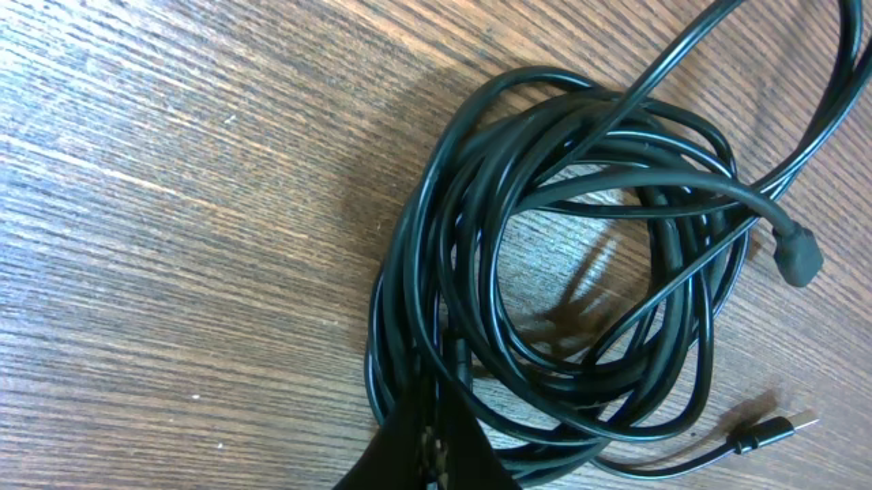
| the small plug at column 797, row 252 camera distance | 5 inches |
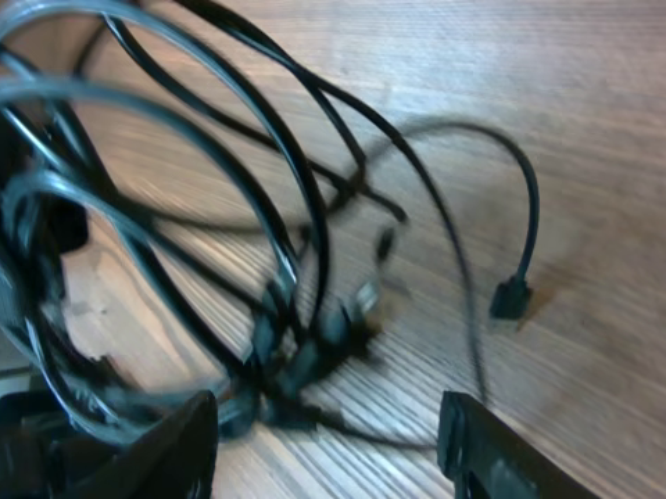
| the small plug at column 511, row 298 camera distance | 8 inches |
